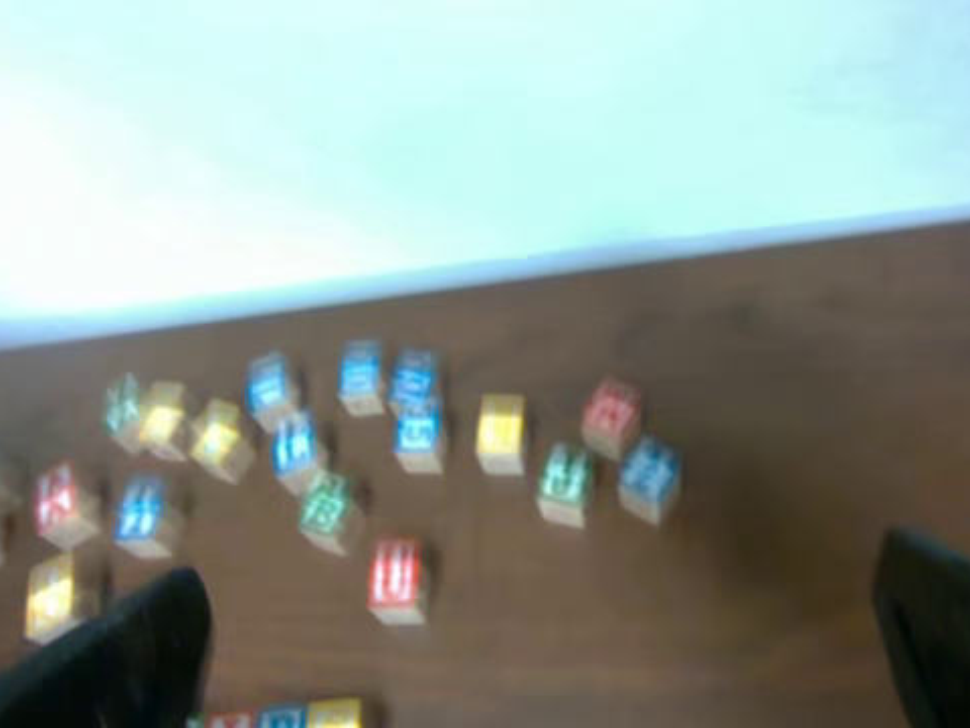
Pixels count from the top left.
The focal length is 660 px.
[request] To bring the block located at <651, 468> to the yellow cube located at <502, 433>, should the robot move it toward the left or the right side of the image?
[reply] Left.
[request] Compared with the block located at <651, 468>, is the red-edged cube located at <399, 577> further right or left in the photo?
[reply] Left.
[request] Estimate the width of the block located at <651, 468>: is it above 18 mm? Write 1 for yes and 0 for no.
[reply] 1
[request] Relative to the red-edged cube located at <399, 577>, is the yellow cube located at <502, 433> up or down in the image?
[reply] Up.
